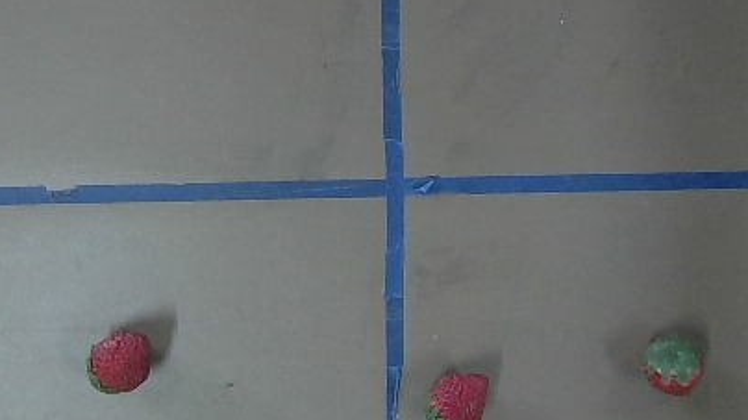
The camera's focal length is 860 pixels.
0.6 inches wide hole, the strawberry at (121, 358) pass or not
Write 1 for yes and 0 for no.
0
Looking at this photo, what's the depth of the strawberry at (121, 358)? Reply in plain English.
In this image, the depth of the strawberry at (121, 358) is roughly 17.6 inches.
